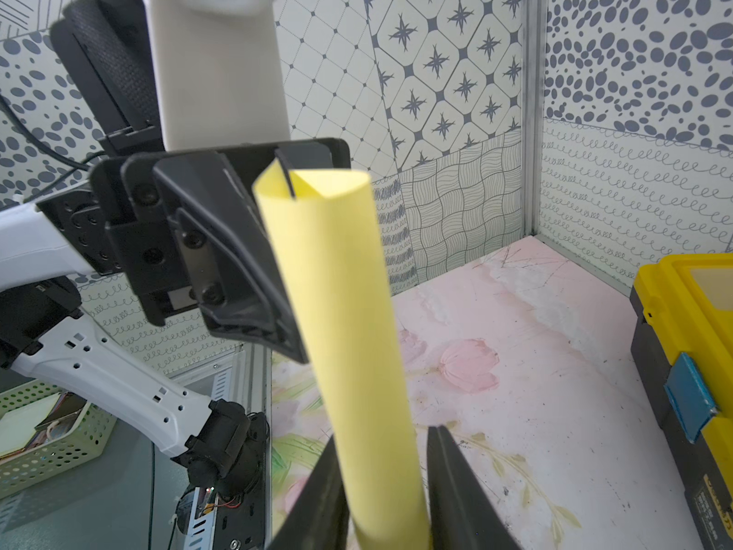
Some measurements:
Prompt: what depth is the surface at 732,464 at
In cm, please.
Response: Roughly 24 cm

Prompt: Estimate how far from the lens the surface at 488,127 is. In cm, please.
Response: Roughly 67 cm

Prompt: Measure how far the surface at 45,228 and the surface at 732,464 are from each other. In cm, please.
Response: Roughly 56 cm

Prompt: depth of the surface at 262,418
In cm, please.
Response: Roughly 58 cm

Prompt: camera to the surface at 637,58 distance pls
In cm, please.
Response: Roughly 44 cm

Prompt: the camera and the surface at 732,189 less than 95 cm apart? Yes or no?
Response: Yes

